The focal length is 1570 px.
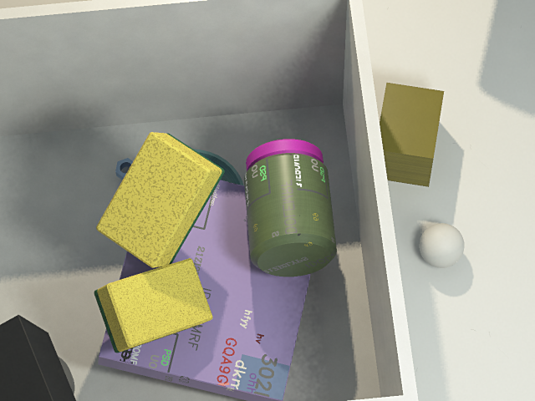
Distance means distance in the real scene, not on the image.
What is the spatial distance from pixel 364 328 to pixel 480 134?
0.24 m

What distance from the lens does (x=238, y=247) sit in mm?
1466

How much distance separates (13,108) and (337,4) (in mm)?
342

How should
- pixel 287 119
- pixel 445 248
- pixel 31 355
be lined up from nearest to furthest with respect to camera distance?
pixel 31 355, pixel 445 248, pixel 287 119

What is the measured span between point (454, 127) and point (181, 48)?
29.9cm

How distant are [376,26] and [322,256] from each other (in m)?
0.32

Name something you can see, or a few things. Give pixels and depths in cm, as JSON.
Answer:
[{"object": "jar", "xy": [288, 209], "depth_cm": 139.3}, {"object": "ball", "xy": [441, 246], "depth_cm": 147.7}]

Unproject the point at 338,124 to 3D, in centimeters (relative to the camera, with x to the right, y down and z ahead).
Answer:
(7.1, -7.6, 157.6)

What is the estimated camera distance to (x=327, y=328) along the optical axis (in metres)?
1.49

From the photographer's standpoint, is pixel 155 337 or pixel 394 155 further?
pixel 394 155

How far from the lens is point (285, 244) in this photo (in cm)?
138.4

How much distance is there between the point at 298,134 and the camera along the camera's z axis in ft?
5.16

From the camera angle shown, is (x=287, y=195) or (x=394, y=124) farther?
(x=394, y=124)

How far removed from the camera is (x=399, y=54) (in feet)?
5.29

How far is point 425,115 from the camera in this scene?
59.47 inches

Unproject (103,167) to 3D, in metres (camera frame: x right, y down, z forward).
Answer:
(-0.163, -0.033, 1.562)

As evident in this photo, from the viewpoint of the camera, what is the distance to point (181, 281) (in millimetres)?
1404

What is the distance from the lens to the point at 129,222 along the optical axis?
54.55 inches
